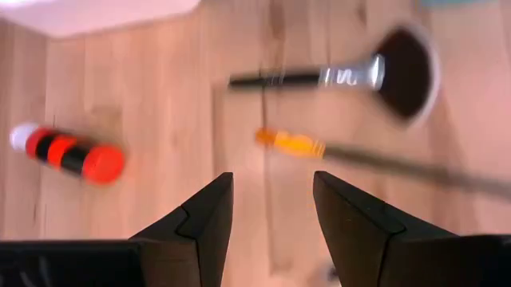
Question: If the gripper heads right from where it is now, is it moving toward the white cap at <21, 131>?
A) No B) Yes
Answer: A

Question: In image coordinates, is the end effector's position left of the paint bottle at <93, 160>?
A) Yes B) No
Answer: B

